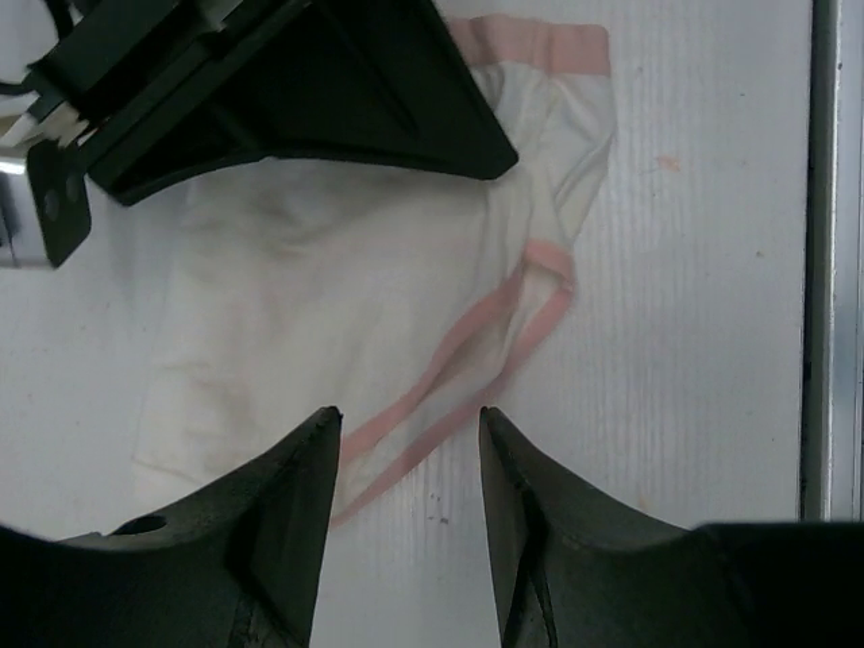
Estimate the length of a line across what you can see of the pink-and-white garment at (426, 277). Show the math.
Actual size ≈ 16.3 cm
Edge pixels: (183, 226), (567, 307)
Apparent size = √((567 − 183)² + (307 − 226)²) = 392 px
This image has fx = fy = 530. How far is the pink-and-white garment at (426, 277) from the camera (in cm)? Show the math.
Distance from the camera = focal length × actual size / apparent size = 530 × 16.3 / 392 = 22.0 cm
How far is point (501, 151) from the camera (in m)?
0.173
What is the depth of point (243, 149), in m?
0.146
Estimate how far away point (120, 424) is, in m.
0.235
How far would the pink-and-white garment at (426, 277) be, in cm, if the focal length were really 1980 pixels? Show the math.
Distance from the camera = focal length × actual size / apparent size = 1980 × 16.3 / 392 = 82.3 cm
